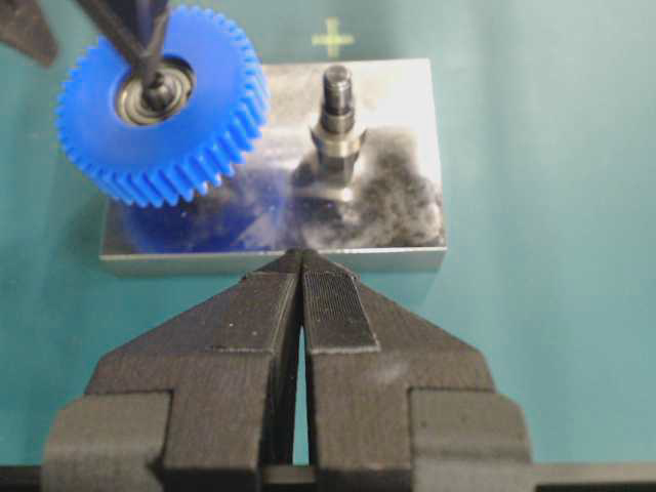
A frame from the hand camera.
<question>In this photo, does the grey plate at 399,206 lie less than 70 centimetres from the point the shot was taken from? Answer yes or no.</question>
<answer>yes</answer>
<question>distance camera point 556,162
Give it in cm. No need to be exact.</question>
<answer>31</answer>
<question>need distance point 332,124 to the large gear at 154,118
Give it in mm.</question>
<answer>69</answer>
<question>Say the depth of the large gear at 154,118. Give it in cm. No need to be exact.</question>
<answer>25</answer>
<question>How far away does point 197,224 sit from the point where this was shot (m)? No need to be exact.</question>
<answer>0.28</answer>
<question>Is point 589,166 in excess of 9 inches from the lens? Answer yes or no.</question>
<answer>yes</answer>
